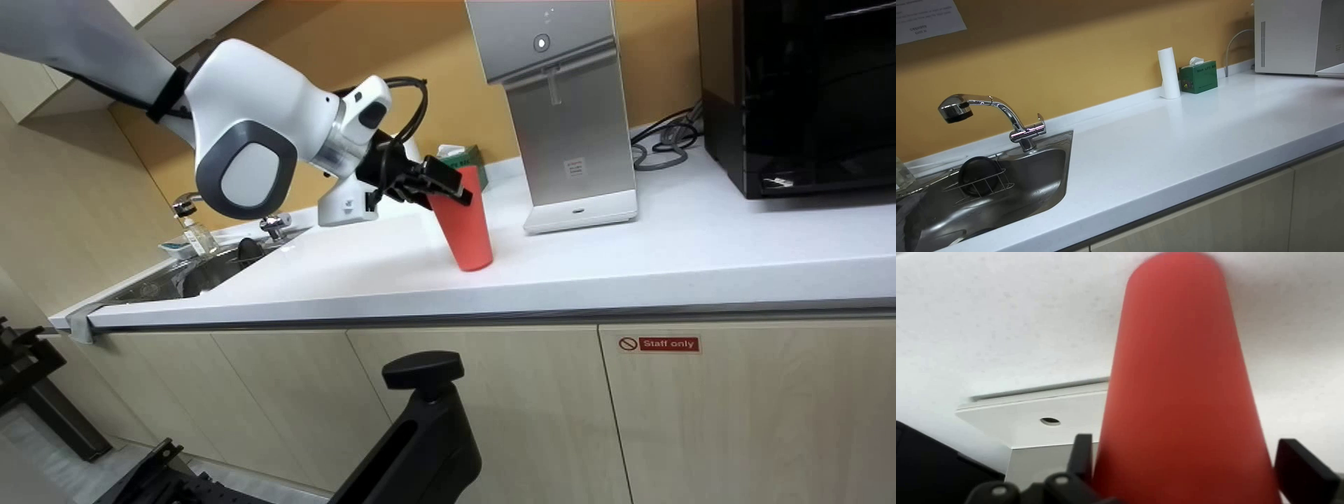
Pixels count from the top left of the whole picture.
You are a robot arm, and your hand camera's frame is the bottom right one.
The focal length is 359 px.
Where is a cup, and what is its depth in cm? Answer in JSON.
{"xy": [1183, 379], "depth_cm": 14.8}
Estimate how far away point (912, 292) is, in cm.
25.1
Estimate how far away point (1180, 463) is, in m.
0.128
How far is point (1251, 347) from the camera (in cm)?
26.8
